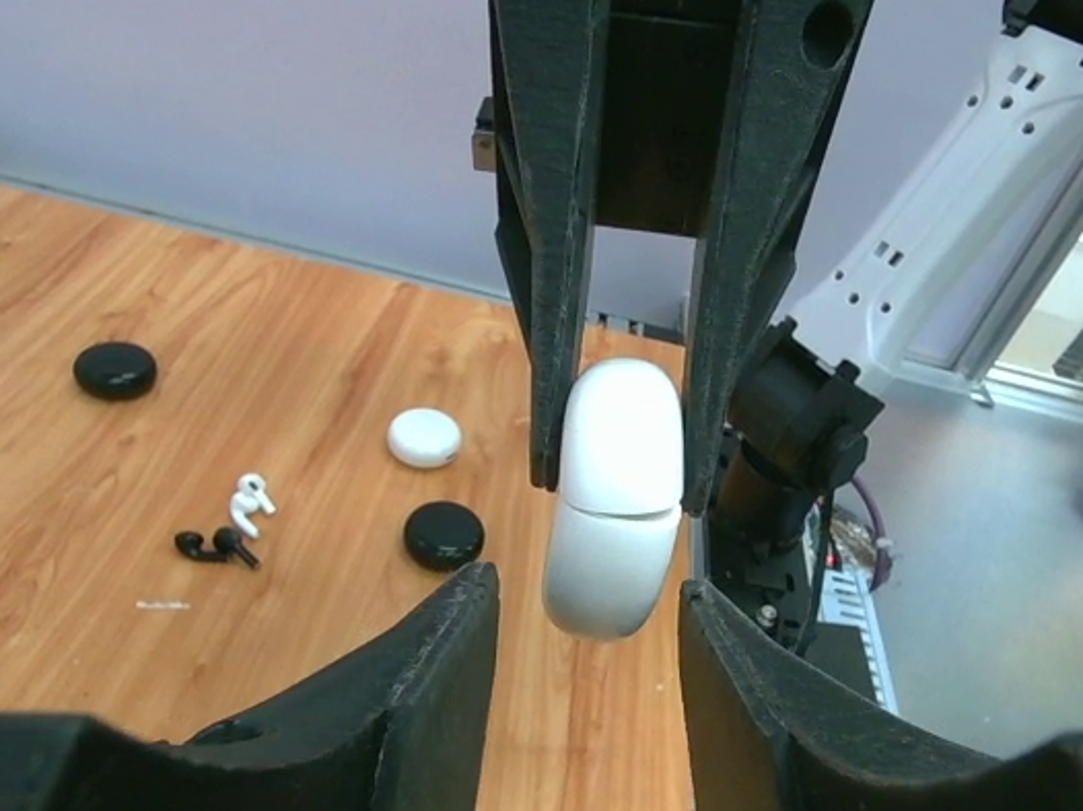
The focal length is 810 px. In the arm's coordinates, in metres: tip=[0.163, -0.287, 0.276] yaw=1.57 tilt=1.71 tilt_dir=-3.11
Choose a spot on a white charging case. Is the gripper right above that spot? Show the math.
White charging case: pixel (620, 464)
Going straight down, the gripper lands at: (581, 586)
Offset right in the image ≈ 0.000 m
Offset up in the image ≈ -0.004 m
Image right, in the arm's axes = (cos(yaw), sin(yaw)) = (cos(1.57), sin(1.57)) = (0.001, 1.000)
Image up, in the arm's axes = (-sin(yaw), cos(yaw)) = (-1.000, 0.001)
Move = offset right · image right + offset up · image up = 0.000 · (0.001, 1.000) + (-0.004) · (-1.000, 0.001) = (0.004, 0.000) m
Target = tip + move = (0.163, -0.287) + (0.004, 0.000) = (0.167, -0.287) m
Length of the move = √(0.004² + 0.000²) = 0.004 m
Lined up (within 0.02 m)? 0.004 < 0.02, so yes
